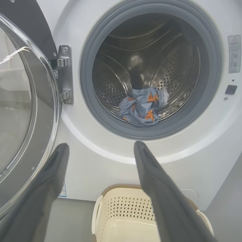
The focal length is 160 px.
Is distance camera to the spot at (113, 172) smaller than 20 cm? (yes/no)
no

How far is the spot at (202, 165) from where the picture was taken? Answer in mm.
501 mm

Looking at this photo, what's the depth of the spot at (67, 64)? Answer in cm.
37.6 cm

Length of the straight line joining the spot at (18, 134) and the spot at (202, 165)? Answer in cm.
49.9 cm

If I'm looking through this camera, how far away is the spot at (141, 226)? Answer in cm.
54.5 cm

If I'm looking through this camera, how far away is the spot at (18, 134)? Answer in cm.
28.4 cm

